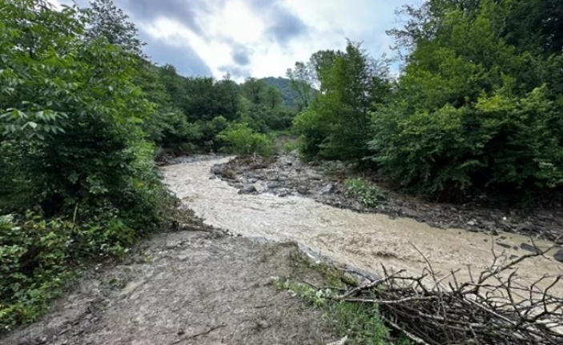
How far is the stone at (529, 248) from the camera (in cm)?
465.6
